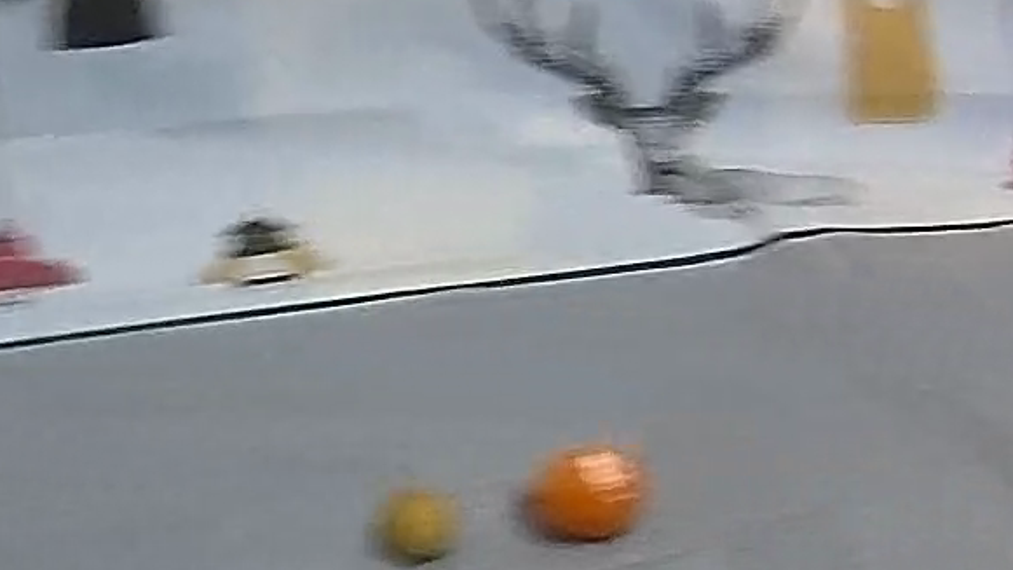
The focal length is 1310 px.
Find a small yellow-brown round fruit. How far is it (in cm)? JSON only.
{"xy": [414, 523], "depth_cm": 46.4}
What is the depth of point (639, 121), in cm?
71.1
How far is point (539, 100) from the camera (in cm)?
70.4
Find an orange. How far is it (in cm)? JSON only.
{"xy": [588, 490], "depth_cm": 46.2}
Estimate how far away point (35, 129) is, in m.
0.678
